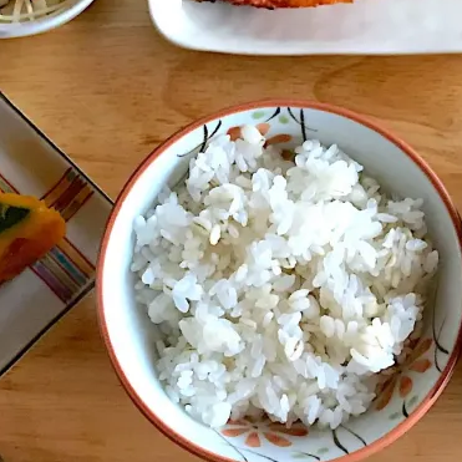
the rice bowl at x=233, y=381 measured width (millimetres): 125
